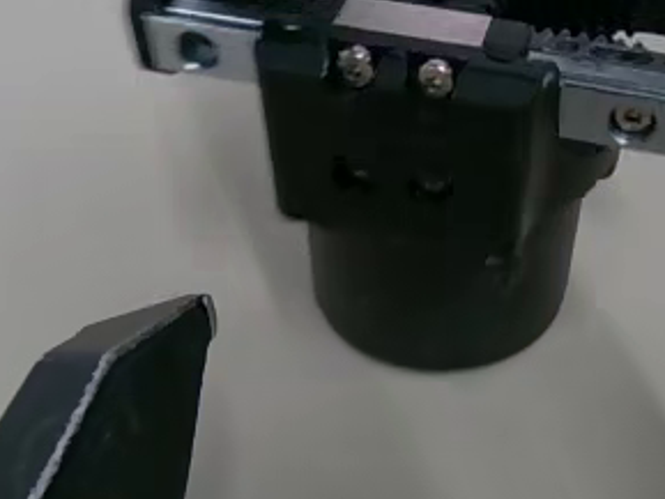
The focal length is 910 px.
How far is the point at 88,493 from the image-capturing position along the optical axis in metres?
0.070

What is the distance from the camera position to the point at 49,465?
67 millimetres

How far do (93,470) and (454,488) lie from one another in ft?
0.260

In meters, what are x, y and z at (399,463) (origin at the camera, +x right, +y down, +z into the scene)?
(0.010, 0.034, 0.143)

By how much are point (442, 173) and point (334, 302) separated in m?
0.046

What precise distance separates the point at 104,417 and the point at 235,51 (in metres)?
0.063

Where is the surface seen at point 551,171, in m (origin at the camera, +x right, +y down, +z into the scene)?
(0.030, -0.011, 0.122)

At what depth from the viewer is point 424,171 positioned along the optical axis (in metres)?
0.118

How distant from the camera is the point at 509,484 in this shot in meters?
0.138

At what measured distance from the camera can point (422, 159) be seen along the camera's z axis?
117 millimetres

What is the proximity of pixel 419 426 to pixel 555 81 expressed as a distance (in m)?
0.063

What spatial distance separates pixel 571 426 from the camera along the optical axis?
144mm

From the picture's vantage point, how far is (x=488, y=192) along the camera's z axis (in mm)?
117

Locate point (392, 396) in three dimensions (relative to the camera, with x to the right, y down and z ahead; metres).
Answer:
(0.010, 0.024, 0.153)

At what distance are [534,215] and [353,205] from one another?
0.083 feet

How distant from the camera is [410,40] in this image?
0.113m

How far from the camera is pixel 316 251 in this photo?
15.5 centimetres
